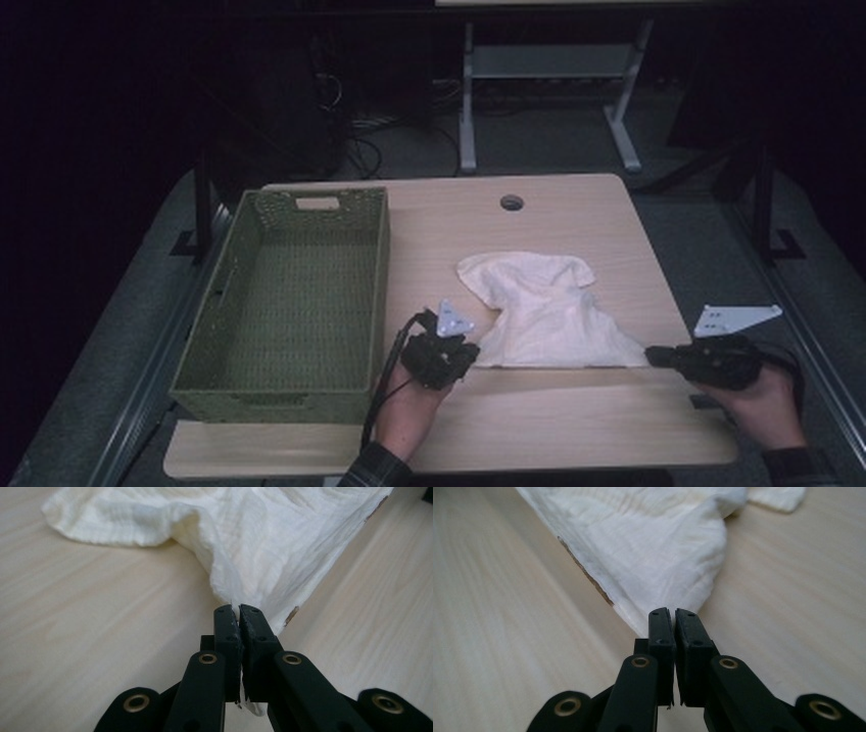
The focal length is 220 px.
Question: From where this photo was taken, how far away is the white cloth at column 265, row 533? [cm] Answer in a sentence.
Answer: Measured from the camera, the white cloth at column 265, row 533 is 22.0 cm away.

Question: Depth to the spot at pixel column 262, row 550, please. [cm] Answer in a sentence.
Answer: The camera is separated from the spot at pixel column 262, row 550 by 20.9 cm.

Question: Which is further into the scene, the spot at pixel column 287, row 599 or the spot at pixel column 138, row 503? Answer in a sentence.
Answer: Of the spot at pixel column 287, row 599 and the spot at pixel column 138, row 503, the one sitting further away is the spot at pixel column 138, row 503.

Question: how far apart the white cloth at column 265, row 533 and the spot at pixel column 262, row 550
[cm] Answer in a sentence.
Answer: The real-world distance between the white cloth at column 265, row 533 and the spot at pixel column 262, row 550 is approximately 2.3 cm.

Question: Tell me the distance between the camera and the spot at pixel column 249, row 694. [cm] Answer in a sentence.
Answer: The spot at pixel column 249, row 694 sits 7.9 cm from the camera.

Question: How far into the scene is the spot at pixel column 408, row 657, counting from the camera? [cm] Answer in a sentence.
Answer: The spot at pixel column 408, row 657 is at a depth of 17.3 cm.

